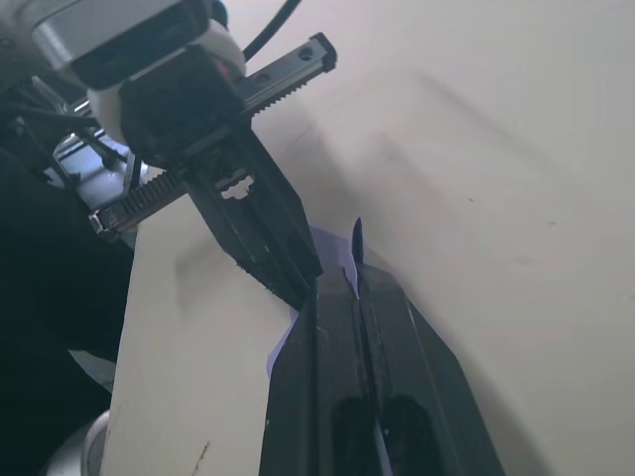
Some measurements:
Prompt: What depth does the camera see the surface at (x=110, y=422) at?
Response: Looks like 15.9 cm.

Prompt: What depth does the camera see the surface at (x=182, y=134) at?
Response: Looks like 13.1 cm.

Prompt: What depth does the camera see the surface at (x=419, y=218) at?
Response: Looks like 15.4 cm.

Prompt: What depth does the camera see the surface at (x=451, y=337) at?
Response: Looks like 12.0 cm.

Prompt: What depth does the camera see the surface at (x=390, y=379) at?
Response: Looks like 6.1 cm.

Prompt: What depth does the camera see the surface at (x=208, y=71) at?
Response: Looks like 12.5 cm.

